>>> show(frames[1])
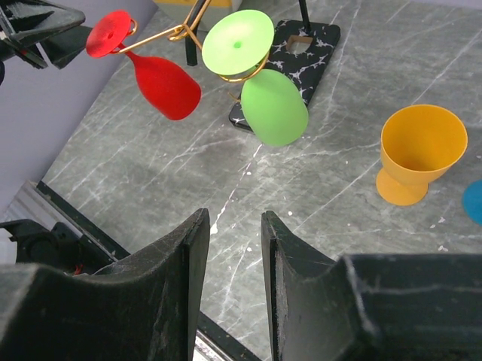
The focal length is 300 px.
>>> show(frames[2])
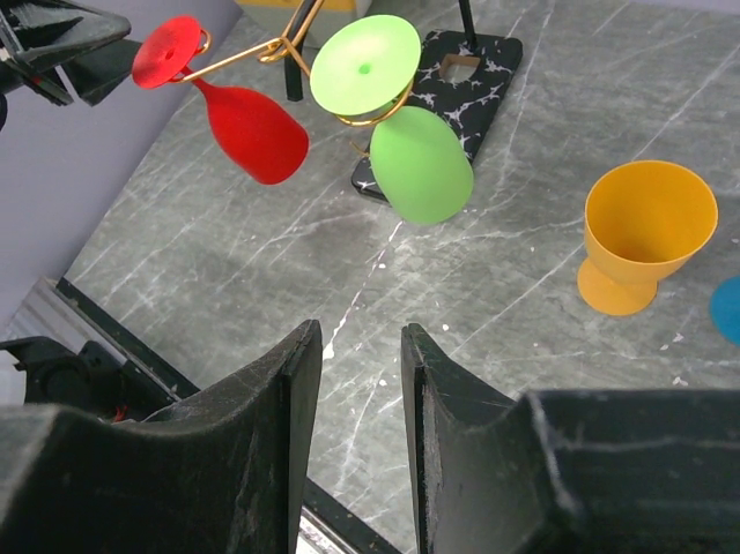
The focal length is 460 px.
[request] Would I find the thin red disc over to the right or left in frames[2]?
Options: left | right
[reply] left
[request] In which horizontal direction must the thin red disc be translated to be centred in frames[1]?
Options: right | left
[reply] right
